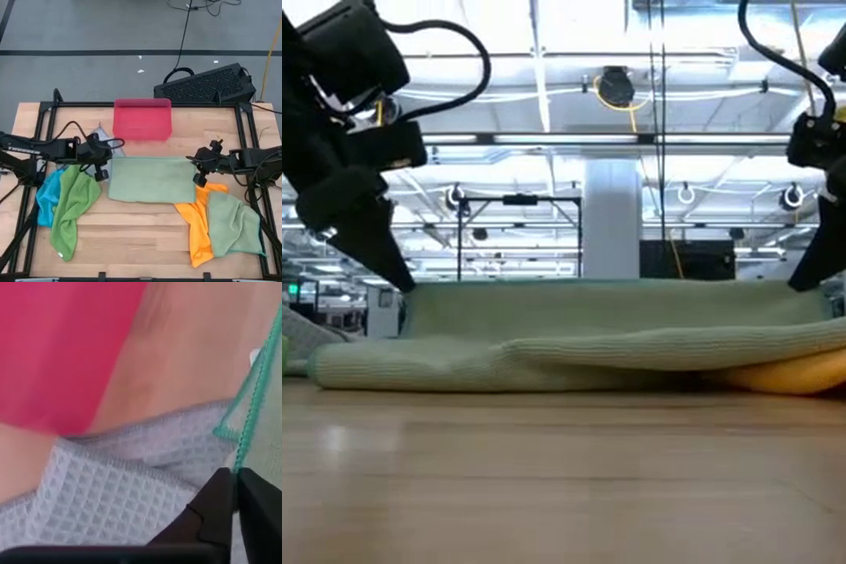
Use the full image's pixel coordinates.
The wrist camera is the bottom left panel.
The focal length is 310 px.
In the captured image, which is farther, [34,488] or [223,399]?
[34,488]

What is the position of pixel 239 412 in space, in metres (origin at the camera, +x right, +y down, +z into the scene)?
(0.060, -0.007, 0.182)

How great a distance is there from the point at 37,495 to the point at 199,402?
0.363 feet

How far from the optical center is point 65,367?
0.792 feet

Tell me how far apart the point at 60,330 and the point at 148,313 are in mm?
69

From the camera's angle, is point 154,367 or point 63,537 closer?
point 63,537

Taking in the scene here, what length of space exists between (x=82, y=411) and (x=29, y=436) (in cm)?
4.4

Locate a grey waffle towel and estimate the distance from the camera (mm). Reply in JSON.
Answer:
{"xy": [92, 495], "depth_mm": 183}

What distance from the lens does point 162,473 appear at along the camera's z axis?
0.181 metres

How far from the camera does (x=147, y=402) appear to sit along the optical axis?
0.694 ft

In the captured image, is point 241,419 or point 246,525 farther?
point 241,419

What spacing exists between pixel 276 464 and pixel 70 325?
184mm

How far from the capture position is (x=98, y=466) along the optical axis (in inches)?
7.44

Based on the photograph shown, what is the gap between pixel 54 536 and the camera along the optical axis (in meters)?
0.179

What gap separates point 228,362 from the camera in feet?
0.652

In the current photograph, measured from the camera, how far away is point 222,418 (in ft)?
0.605

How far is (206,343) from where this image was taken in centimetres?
20.9

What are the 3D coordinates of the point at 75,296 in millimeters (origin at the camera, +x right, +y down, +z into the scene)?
(-50, -99, 259)
